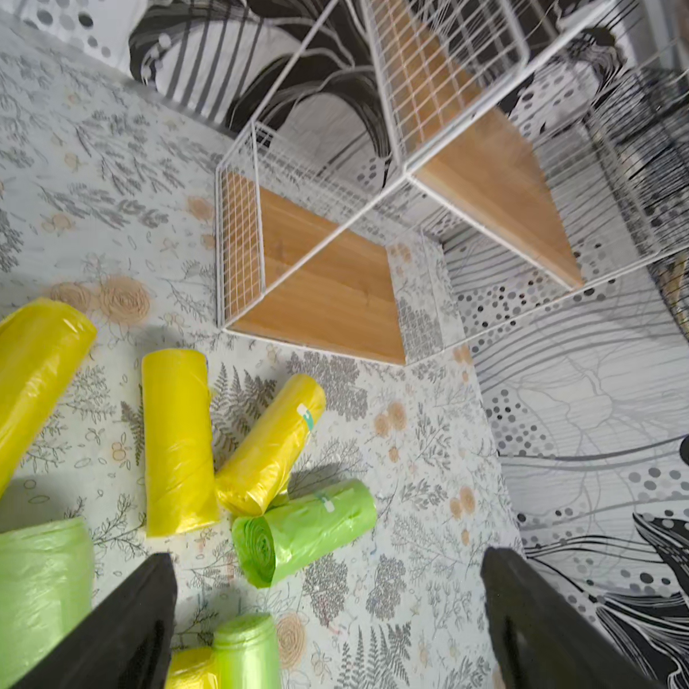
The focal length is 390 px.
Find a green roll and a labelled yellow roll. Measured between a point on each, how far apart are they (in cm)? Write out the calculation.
Green roll: pixel (282, 539), depth ≈ 31.6 cm
Labelled yellow roll: pixel (182, 508), depth ≈ 27.7 cm
Gap in the image plane ≈ 7.7 cm
Depth gap = 31.6 − 27.7 = 3.9 cm
Total distance = √(gap in the image plane² + depth gap²) = √(7.7² + 3.9²) = 8.6 cm
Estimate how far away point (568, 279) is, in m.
0.402
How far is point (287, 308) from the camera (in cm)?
45.6
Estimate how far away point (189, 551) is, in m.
0.315
